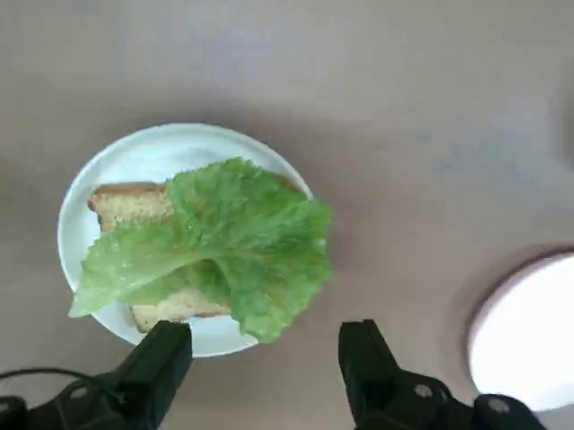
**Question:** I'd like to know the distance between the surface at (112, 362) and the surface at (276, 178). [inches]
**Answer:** The distance is about 8.6 in.

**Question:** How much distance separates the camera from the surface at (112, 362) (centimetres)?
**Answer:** 29.9 cm.

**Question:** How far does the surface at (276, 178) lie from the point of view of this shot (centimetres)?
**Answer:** Around 23.8 cm.

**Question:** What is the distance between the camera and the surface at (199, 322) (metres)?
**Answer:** 0.284 m.

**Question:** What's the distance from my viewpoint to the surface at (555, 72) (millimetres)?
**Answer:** It's about 254 mm away.

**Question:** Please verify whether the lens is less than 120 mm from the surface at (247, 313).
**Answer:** No

